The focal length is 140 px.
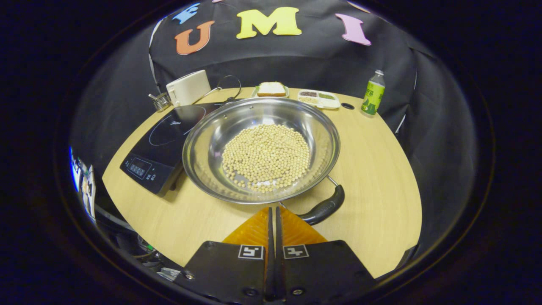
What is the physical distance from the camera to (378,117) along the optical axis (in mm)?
386

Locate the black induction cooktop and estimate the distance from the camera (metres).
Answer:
(156, 148), 0.248 metres

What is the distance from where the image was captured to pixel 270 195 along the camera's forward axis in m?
0.20

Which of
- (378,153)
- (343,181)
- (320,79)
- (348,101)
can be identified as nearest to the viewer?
(343,181)

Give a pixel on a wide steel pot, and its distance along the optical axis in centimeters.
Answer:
(211,140), 27.3 centimeters

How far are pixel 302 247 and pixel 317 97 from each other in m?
0.54

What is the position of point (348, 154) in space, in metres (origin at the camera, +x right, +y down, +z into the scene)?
(0.175, -0.004, 0.276)

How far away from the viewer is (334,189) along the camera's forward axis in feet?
0.73

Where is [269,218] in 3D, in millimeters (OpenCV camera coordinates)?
(-2, 67, 117)

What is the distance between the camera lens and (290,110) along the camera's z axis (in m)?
0.30

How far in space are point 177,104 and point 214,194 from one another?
0.57m

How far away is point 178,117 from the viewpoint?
13.54 inches

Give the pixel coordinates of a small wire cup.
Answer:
[161,101]

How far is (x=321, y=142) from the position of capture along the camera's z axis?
0.24 meters

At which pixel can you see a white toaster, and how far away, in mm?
(188,87), 453 mm

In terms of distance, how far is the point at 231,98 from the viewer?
0.49m

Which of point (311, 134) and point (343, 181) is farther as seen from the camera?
point (311, 134)

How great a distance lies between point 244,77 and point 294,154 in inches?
27.07

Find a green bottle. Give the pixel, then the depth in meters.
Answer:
[372,93], 0.313 meters

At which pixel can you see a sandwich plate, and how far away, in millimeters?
(271, 89), 494 millimeters

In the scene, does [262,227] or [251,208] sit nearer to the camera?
[262,227]

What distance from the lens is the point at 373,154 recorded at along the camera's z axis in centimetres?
26.8

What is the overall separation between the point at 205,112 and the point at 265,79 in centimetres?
50.1
